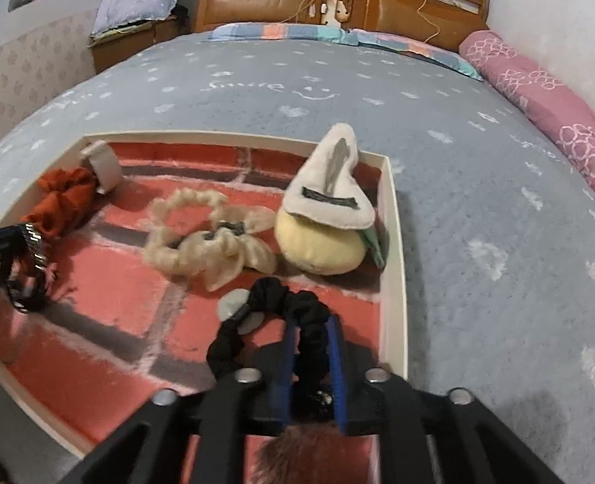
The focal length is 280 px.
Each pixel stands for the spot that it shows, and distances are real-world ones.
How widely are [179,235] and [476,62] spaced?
1461mm

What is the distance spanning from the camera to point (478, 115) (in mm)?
456

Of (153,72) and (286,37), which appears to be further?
(286,37)

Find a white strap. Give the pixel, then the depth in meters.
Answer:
(103,165), 0.170 meters

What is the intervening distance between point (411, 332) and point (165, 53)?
3.896 ft

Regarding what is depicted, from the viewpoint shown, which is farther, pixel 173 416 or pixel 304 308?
pixel 304 308

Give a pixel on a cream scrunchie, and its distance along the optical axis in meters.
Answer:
[202,238], 0.146 meters

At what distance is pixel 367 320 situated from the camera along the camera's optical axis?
0.478 feet

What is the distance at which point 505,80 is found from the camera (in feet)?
2.36

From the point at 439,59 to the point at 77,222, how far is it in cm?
136.4

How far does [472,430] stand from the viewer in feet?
0.14

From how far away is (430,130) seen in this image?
34.0cm

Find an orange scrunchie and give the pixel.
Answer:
(59, 207)

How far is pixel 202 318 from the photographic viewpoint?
0.14m

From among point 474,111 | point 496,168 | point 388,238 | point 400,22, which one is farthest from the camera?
point 400,22

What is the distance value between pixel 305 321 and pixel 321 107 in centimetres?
32.8

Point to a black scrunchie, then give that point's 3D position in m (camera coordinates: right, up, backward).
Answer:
[265,306], at (-0.017, -0.033, -0.140)

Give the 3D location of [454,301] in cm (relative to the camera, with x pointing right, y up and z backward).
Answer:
(10.0, -3.8, -15.4)

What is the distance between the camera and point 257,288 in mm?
143

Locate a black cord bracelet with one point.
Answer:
(34, 243)

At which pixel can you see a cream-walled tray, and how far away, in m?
[394,243], 0.150 m

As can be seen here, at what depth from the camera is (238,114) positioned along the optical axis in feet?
1.08

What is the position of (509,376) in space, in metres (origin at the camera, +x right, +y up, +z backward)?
(0.128, -0.081, -0.116)
